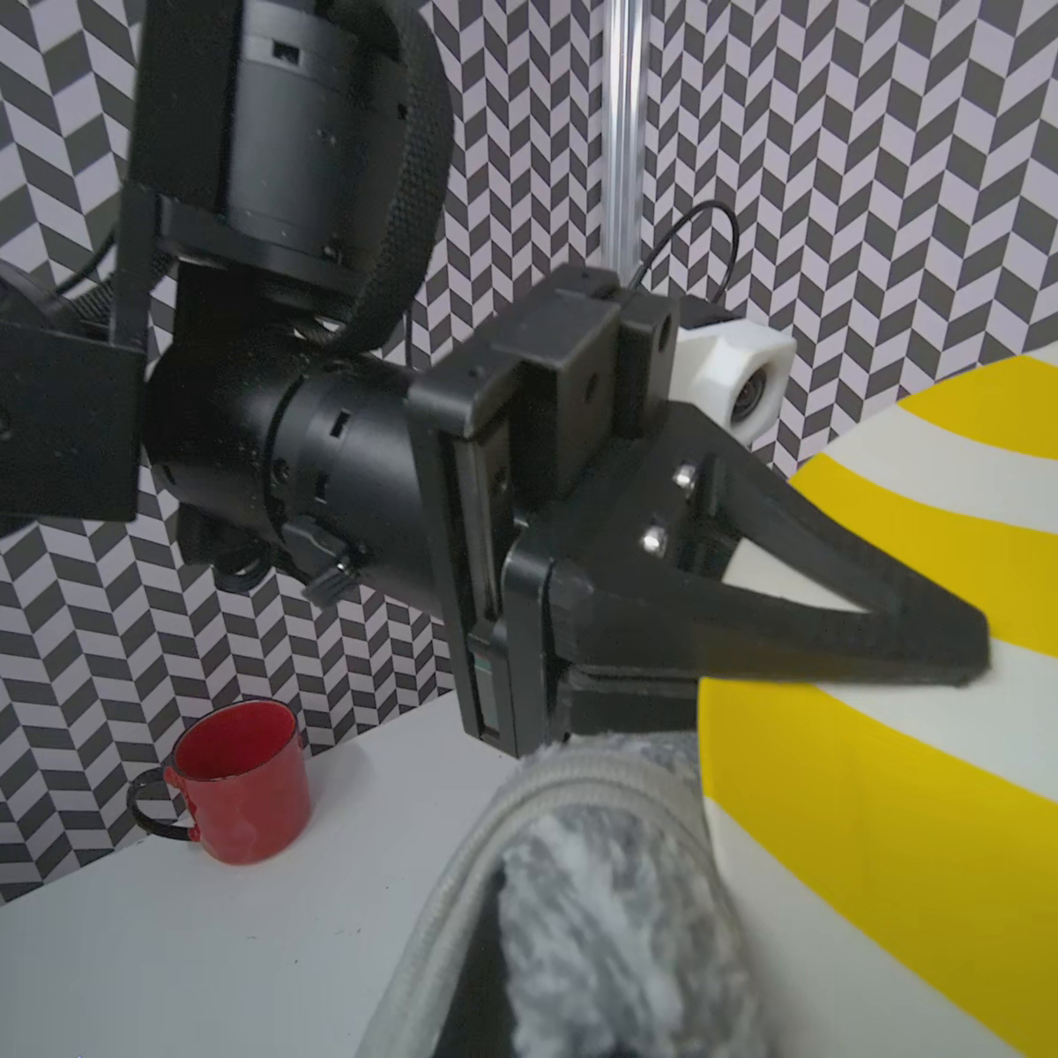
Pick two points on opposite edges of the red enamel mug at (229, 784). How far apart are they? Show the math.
True size ≈ 11.4 cm
Opposite edges: (183, 734), (285, 845)
Size in pixels = sqrt((285 - 183)^2 + (845 - 734)^2) = 151 px
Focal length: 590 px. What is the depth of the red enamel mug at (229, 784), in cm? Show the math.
Distance from the camera = focal length * true size / size in pixels = 590 * 11.4 / 151 = 44.5 cm
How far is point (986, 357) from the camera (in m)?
0.408
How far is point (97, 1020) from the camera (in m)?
0.354
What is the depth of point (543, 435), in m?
0.105
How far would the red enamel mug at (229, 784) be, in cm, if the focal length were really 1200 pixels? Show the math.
Distance from the camera = focal length * true size / size in pixels = 1200 * 11.4 / 151 = 90.6 cm
